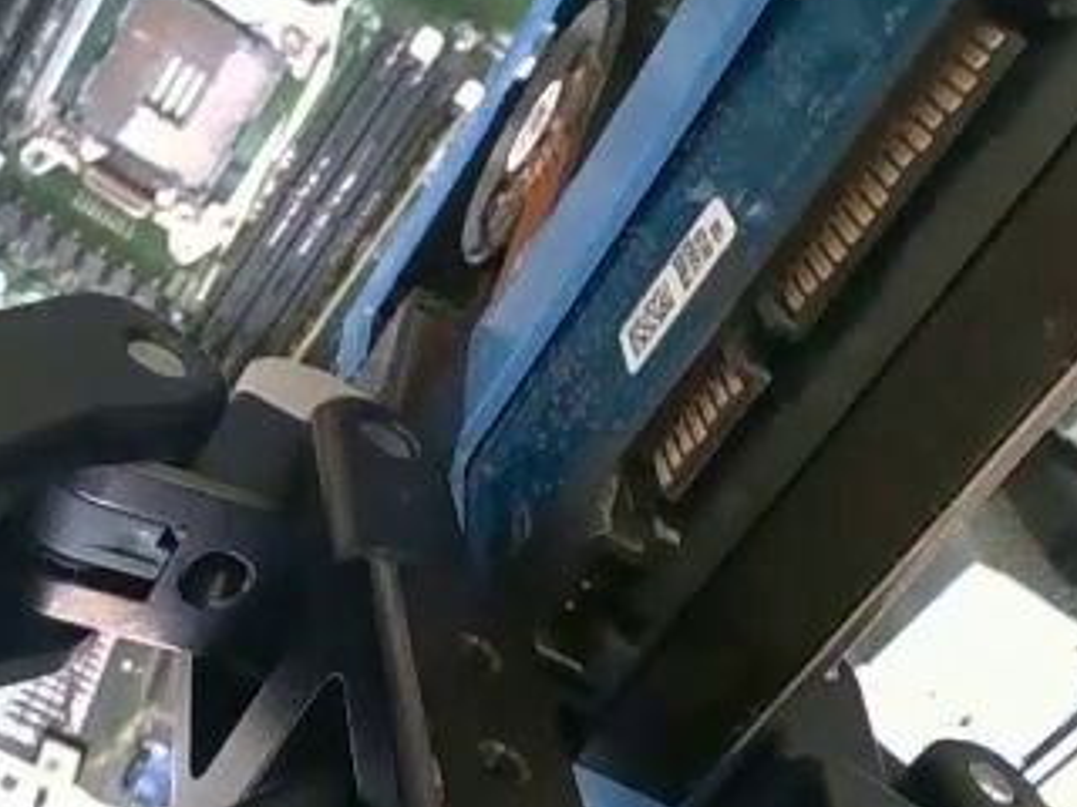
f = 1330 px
- Estimate the camera's range to the processor chip. Reply in plain English.
- The camera sees the processor chip at a depth of 42.9 cm.
- Compared to 2.7 cm, is the processor chip wider?
- Yes.
